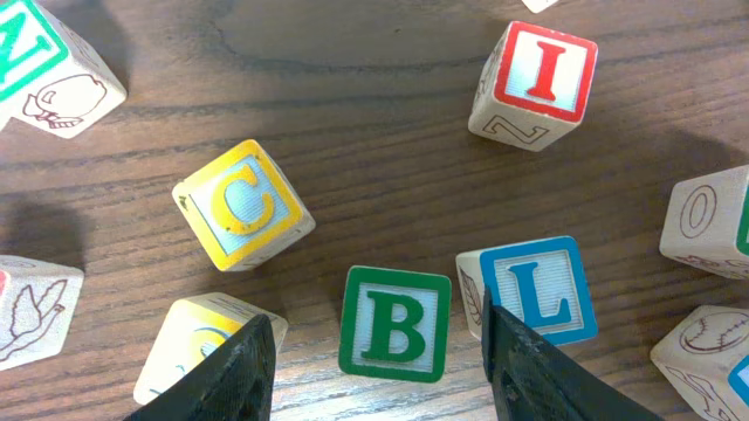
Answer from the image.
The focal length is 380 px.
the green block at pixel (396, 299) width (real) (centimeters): 3
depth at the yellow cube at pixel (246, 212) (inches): 4
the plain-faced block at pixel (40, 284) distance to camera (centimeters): 12
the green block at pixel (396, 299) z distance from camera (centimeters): 11
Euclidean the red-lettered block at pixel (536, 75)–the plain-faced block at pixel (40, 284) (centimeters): 17
